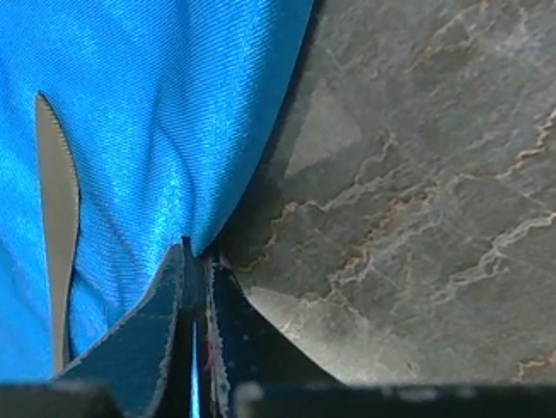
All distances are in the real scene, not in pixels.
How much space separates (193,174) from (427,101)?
0.051 meters

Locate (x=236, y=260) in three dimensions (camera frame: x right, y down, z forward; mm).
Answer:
(-9, 11, 148)

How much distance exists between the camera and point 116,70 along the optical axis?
0.466ft

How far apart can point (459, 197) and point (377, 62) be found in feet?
0.082

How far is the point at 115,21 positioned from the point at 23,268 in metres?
0.102

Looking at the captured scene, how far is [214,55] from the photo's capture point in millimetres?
119

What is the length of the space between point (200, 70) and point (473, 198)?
5.3 cm

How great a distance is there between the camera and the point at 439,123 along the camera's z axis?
106mm

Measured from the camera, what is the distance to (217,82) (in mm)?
121

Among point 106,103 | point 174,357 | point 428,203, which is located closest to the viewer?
point 174,357

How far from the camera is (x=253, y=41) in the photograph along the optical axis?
112mm

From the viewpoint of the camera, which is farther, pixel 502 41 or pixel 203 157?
pixel 203 157

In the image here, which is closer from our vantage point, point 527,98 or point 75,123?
point 527,98

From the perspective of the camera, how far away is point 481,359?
12.2 cm

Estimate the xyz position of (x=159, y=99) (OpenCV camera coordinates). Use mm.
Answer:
(-25, -23, 137)

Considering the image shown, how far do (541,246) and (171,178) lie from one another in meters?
0.073

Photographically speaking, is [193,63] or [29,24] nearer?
[193,63]

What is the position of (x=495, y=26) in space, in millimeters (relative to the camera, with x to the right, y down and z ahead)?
(30, -25, 95)

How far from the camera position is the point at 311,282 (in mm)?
138

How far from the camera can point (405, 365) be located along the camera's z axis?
0.133 metres

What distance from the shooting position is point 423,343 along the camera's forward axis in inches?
5.03

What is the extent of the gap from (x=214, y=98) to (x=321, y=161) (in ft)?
0.076

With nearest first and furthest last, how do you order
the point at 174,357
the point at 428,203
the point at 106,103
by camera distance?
1. the point at 174,357
2. the point at 428,203
3. the point at 106,103
